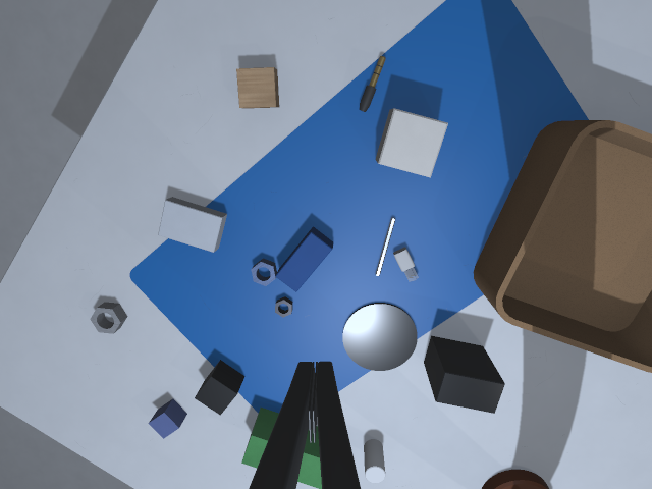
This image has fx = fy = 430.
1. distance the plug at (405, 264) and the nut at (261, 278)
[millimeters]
Straight line: 163 mm.
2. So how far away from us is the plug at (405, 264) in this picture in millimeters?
Depth: 472 mm.
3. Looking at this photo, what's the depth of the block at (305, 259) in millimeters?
It's roughly 460 mm from the lens.
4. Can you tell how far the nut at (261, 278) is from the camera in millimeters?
Around 490 mm.
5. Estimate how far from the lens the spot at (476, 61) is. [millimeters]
About 424 mm.
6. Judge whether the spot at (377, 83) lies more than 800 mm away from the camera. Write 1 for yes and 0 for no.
0
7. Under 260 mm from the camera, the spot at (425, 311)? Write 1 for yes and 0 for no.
0
